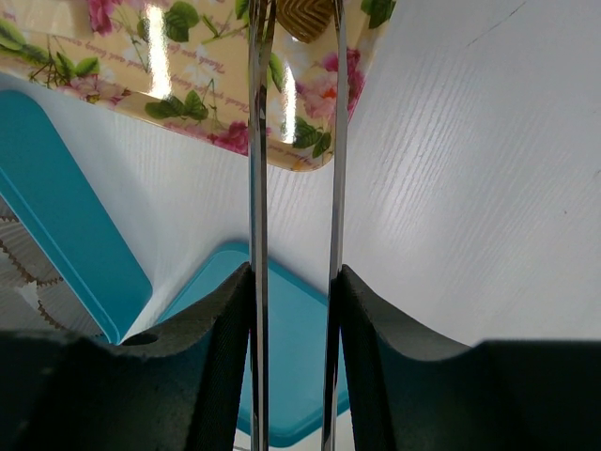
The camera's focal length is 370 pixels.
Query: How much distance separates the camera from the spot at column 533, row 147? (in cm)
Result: About 21.5 centimetres.
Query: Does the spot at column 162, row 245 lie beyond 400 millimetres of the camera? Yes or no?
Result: No
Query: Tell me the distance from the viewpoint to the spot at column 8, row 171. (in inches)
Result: I'd say 8.1 inches.
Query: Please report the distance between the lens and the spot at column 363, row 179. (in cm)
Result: The spot at column 363, row 179 sits about 23.7 centimetres away.
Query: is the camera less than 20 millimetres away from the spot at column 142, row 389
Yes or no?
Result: No
